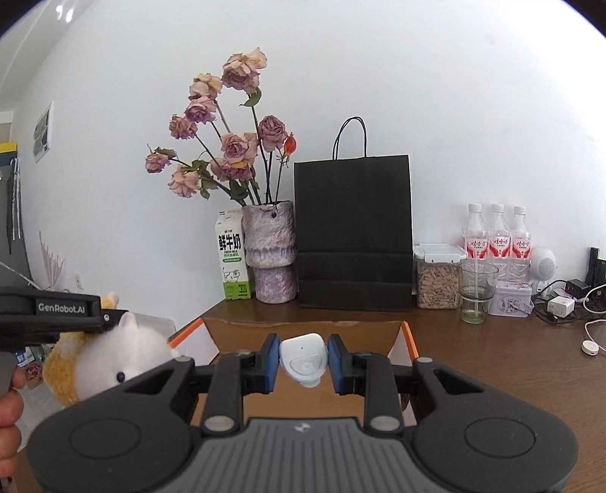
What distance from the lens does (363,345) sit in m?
0.41

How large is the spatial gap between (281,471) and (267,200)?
62.3 centimetres

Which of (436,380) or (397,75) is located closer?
(436,380)

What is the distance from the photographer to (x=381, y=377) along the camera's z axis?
78 millimetres

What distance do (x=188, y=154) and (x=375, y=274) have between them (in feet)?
2.19

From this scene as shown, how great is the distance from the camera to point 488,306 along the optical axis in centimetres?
48.8

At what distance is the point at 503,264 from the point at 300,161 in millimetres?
566

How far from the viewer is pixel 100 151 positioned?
0.91m

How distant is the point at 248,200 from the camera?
68.5cm

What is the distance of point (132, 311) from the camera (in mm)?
1097

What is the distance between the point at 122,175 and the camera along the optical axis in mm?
903

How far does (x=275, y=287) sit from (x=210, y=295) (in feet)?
1.06

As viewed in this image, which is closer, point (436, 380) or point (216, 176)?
point (436, 380)

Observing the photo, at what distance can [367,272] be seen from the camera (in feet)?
1.96

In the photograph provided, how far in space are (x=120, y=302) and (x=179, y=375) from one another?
4.363 ft

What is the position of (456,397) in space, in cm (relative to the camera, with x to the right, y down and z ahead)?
(4.0, 3.2, 6.1)

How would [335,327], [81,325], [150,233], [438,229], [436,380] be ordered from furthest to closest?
[150,233] → [438,229] → [335,327] → [81,325] → [436,380]

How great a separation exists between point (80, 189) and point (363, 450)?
156.3cm

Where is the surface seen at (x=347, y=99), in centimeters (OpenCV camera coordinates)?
(10.7, -43.4, 59.9)

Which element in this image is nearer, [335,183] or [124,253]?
[335,183]

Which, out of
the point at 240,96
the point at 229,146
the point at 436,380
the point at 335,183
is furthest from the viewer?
the point at 240,96

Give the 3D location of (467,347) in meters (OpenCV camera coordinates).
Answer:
(0.283, 0.127, 0.418)

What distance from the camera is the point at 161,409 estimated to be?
0.06 m
